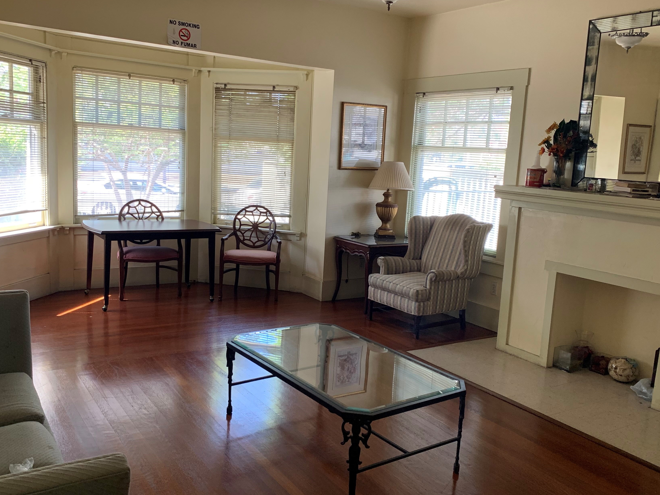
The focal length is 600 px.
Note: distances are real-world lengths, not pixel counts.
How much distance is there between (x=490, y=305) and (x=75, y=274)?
4.01 meters

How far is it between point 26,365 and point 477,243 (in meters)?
3.56

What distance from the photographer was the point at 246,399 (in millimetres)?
3533

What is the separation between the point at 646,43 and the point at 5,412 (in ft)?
14.0

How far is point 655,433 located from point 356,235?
3228mm

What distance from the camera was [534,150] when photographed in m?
4.85

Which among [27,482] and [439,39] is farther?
[439,39]

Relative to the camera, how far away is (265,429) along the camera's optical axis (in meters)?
3.16

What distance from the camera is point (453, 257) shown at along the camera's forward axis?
5.25 m

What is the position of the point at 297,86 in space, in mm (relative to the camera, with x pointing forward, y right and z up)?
(6166, -336, 1657)

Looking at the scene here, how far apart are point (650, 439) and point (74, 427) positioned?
309 cm

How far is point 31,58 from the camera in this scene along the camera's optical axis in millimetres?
5258

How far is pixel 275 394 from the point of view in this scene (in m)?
3.63

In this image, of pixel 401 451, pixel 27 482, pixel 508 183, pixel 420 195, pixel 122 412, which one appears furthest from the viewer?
pixel 420 195

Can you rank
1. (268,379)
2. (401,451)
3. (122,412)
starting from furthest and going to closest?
(268,379)
(122,412)
(401,451)

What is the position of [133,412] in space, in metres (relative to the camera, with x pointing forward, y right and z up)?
(3.27, -1.08, -0.91)

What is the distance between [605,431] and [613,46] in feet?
8.64

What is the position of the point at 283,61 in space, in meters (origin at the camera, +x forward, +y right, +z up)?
(5.27, -0.41, 1.63)

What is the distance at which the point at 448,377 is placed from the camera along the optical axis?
2.94 metres

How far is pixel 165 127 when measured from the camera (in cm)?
619

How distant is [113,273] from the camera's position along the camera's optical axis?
20.2 ft

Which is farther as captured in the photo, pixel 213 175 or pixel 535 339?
pixel 213 175
